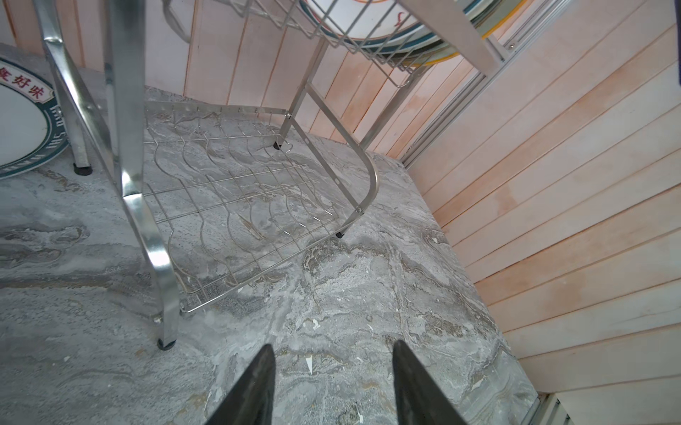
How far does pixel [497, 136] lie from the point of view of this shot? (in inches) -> Approximately 25.9 inches.
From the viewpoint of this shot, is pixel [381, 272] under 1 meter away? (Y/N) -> Y.
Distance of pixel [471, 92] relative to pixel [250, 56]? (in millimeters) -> Approximately 607 millimeters.
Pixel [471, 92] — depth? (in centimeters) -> Approximately 68.8 centimeters.
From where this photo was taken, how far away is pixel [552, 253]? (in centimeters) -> Approximately 56.9 centimeters.
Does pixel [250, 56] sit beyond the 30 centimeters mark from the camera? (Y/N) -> Y.
